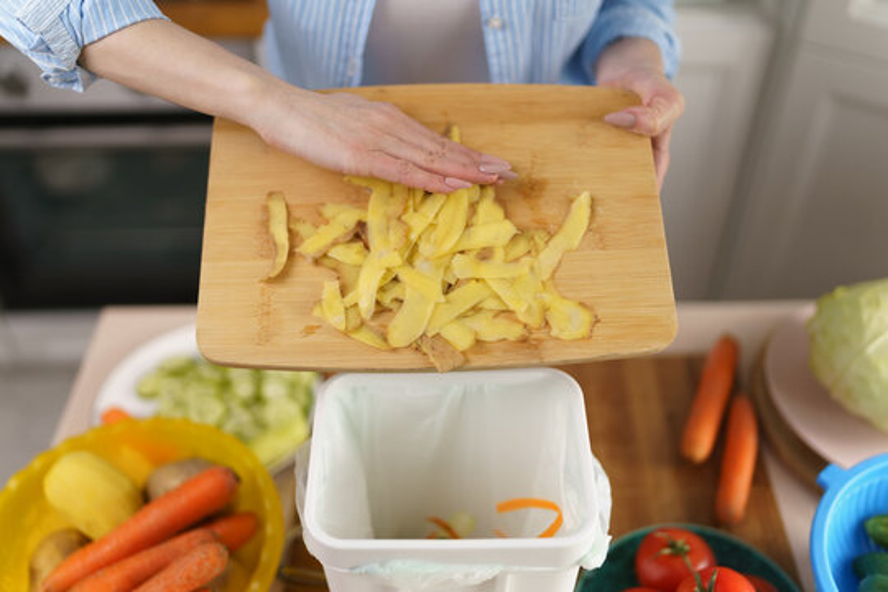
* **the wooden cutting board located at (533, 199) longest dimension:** 0.33 meters.
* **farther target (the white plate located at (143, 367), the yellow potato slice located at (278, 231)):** The white plate.
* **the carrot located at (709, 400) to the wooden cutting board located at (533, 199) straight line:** 0.25 meters.
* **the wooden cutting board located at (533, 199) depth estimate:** 0.86 meters.
